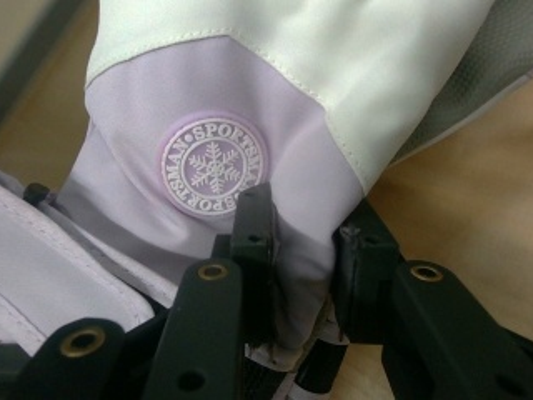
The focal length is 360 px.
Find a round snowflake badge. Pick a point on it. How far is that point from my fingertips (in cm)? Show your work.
Where the fingertips would meet: pixel (291, 220), depth ≈ 11.2 cm
Round snowflake badge: pixel (214, 165), depth ≈ 9.2 cm
Forward = object depth − fingertip depth = 9.2 − 11.2 = -2.0 cm
Right of the fingertips ≈ -2.1 cm
Down from the fingertips ≈ -1.5 cm
Total distance = √(forward² + right² + down²) = √((-2.0)² + (-2.1)² + (-1.5)²) = 3.3 cm
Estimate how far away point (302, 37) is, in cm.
8.4
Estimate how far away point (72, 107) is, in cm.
21.8
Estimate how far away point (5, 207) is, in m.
0.091
